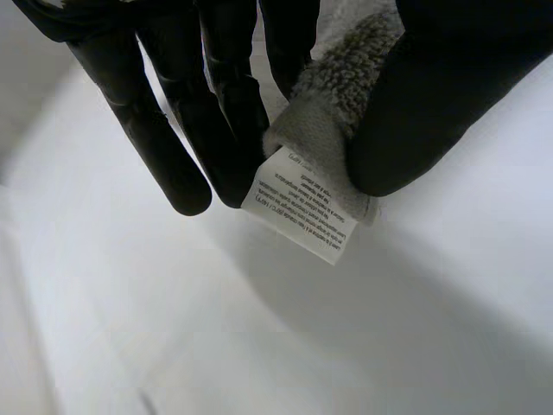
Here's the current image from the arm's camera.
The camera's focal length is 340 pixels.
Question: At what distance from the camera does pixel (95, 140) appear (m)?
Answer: 0.468 meters

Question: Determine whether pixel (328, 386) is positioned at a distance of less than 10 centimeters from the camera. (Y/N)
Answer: N

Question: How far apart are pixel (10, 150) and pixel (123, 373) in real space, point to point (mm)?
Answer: 502 millimeters

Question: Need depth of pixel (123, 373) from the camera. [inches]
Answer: 11.2 inches

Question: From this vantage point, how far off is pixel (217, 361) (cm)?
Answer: 24.6 centimeters

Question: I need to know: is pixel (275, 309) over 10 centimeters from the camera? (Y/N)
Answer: Y

